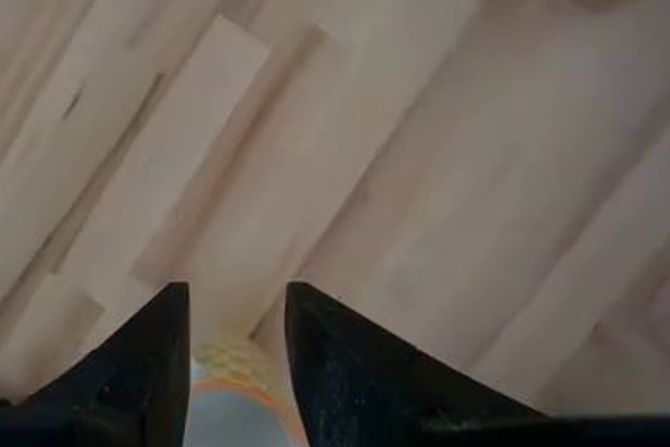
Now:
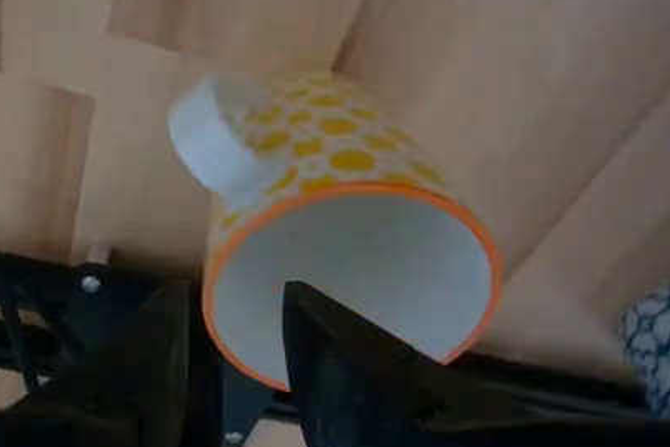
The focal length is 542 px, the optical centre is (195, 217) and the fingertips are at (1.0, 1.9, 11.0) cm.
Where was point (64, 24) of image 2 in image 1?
[106, 260]
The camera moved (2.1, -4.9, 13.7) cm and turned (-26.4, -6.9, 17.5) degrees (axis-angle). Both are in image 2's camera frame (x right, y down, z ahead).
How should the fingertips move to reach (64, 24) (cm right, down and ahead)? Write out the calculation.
Match in image 1: (106, 260)
Lens distortion: small
Without the rotation = (106, 260) rotated by (26.4, 6.9, -17.5) degrees = (147, 21)
Shift in x = 147 - 64 = 83 px
Pixels from centre = 147 - 195 = -48 px
Depth = (focal length * move right - pixels from centre * move ahead) / shift = (542 * 2.1 - (-48) * 13.7) / 83 = (1138.2 - (-657.6)) / 83 = 1795.8 / 83 = 21.6 cm
Right of the camera = (x - centre x) * depth / focal length = (64 - 195) * 21.6 / 542 = -5.2 cm
Down from the camera = (y - centre y) * depth / focal length = (24 - 217) * 21.6 / 542 = -7.7 cm
Offset = (right, down, depth) - fingertips = (-5.2, -7.7, 21.6) - (1.0, 1.9, 11.0) = (-6.2, -9.6, 10.6) cm
Between the fingers? no
